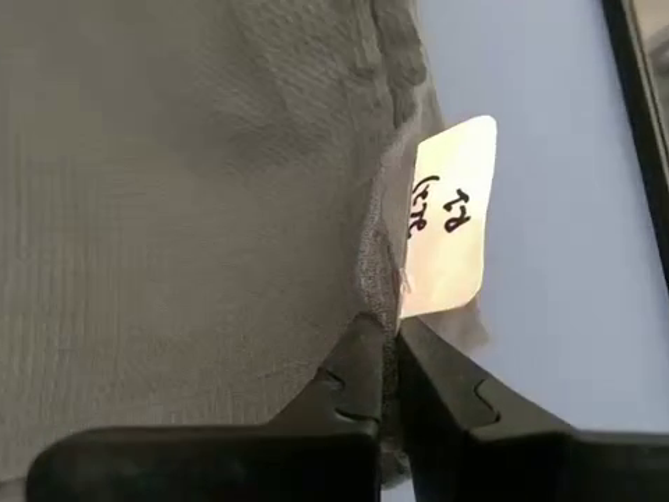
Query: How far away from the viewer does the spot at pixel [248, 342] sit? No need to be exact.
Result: About 21 cm from the camera.
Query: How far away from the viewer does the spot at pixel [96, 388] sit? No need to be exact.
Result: About 18 cm from the camera.
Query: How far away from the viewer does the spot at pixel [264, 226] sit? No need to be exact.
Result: About 22 cm from the camera.
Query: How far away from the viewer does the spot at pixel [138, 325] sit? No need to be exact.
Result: About 19 cm from the camera.
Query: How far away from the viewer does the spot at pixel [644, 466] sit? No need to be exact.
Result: About 3 cm from the camera.
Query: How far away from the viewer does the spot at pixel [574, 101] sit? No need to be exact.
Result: About 36 cm from the camera.
